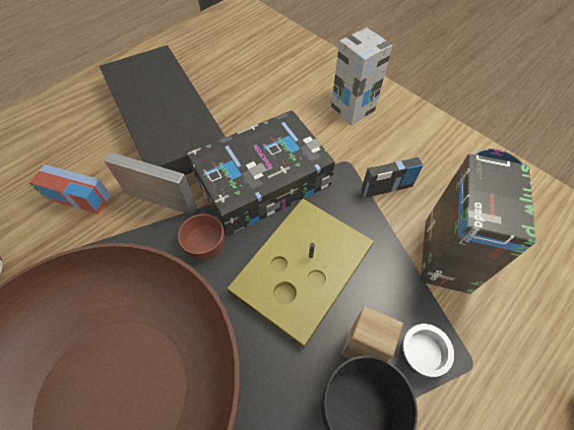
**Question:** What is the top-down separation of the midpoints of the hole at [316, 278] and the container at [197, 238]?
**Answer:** roughly 11.6 cm

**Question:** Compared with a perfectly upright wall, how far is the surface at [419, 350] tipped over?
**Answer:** roughly 90°

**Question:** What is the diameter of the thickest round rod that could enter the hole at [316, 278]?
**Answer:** roughly 1.7 cm

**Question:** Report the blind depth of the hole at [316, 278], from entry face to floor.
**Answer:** roughly 0.5 cm

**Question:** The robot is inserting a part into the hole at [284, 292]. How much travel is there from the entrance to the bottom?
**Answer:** roughly 1.0 cm

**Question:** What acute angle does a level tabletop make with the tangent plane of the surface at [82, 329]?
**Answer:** roughly 27°

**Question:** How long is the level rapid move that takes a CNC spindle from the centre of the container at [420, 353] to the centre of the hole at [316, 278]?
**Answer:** roughly 10.8 cm

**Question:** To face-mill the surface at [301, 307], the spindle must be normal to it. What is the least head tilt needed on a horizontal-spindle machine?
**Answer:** roughly 90°

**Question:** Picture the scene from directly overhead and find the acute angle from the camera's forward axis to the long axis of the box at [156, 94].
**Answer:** roughly 29°

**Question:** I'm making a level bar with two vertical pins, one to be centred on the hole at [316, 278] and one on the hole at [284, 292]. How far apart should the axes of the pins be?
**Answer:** roughly 3.2 cm

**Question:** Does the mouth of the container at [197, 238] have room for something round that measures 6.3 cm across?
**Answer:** no

